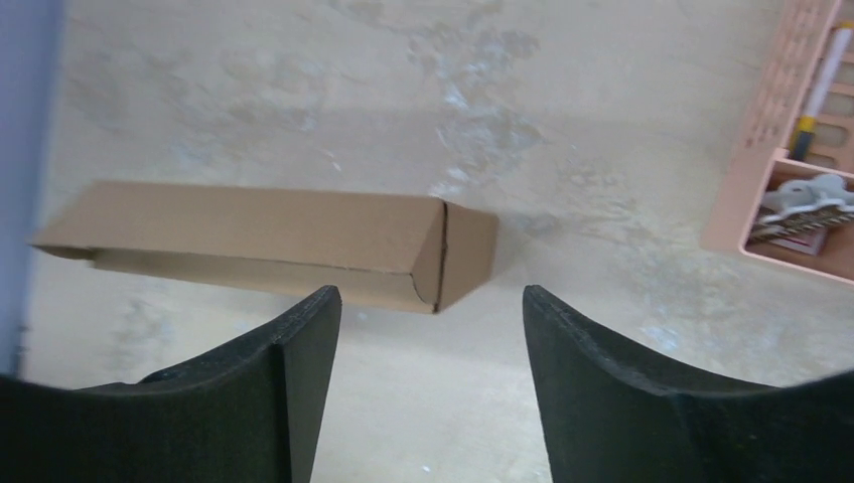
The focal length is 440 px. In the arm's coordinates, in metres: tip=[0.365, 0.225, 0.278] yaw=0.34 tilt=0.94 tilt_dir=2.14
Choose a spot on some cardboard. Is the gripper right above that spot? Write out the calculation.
Cardboard: at (401, 249)
Where the gripper would land: (517, 268)
Error right in the picture: about -0.033 m
Error up in the picture: about 0.016 m
Picture right, in the arm's axes = (cos(yaw), sin(yaw)) = (cos(0.34), sin(0.34)) = (0.943, 0.333)
Picture up, in the arm's axes = (-sin(yaw), cos(yaw)) = (-0.333, 0.943)
Move = error right * picture right + error up * picture up = -0.033 * (0.943, 0.333) + 0.016 * (-0.333, 0.943) = (-0.036, 0.004) m
New position = tip + move = (0.365, 0.225) + (-0.036, 0.004) = (0.329, 0.229) m
Distance to move = sqrt((-0.036)^2 + 0.004^2) = 0.036 m
Lined up (within 0.02 m)? 0.036 >= 0.02, so no
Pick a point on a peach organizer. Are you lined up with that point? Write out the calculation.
Peach organizer: at (763, 166)
Where the gripper would land: (517, 268)
Error right in the picture: about 0.167 m
Error up in the picture: about 0.070 m
Picture right, in the arm's axes = (cos(yaw), sin(yaw)) = (cos(0.34), sin(0.34)) = (0.943, 0.333)
Picture up, in the arm's axes = (-sin(yaw), cos(yaw)) = (-0.333, 0.943)
Move = error right * picture right + error up * picture up = 0.167 * (0.943, 0.333) + 0.070 * (-0.333, 0.943) = (0.134, 0.122) m
New position = tip + move = (0.365, 0.225) + (0.134, 0.122) = (0.499, 0.347) m
Distance to move = sqrt(0.134^2 + 0.122^2) = 0.181 m
Lined up (within 0.02 m)? 0.181 >= 0.02, so no
